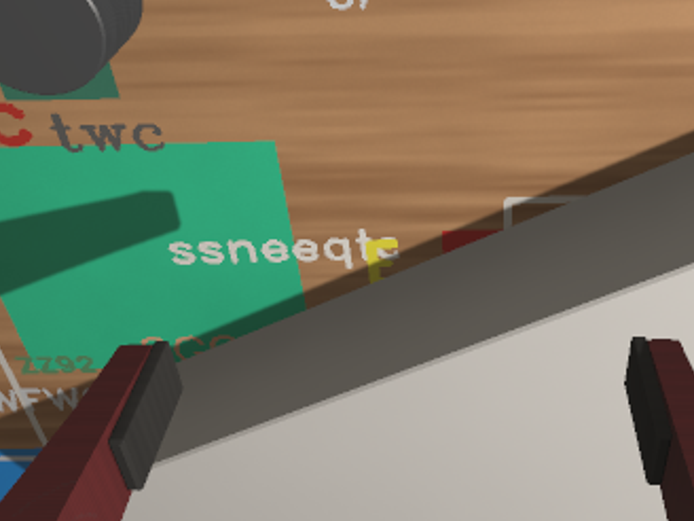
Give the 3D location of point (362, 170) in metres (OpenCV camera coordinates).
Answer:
(0.004, -0.023, 0.190)

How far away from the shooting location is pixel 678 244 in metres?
0.16

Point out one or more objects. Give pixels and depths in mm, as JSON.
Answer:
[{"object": "box", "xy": [508, 420], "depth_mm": 187}, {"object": "cylinder", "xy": [43, 7], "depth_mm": 150}]

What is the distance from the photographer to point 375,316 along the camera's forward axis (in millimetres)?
201

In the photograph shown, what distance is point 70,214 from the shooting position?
0.21 m

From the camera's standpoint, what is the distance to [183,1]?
0.549 ft

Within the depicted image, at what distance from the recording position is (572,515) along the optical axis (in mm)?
210

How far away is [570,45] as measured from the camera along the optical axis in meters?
0.16

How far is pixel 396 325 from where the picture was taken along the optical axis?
194mm

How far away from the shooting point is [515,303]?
0.569 ft
